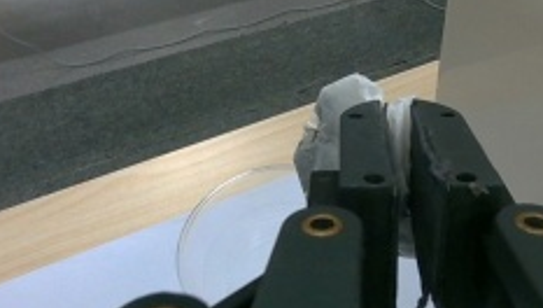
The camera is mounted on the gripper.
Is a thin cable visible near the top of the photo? Yes, it is.
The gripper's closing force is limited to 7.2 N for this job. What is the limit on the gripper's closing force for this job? 7.2 N
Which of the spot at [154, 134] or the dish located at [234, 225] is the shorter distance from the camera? That would be the dish located at [234, 225].
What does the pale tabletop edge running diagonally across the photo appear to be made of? Light-coloured wood
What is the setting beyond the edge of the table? Beyond the table is a floor with a dark grey, carpet-like covering.
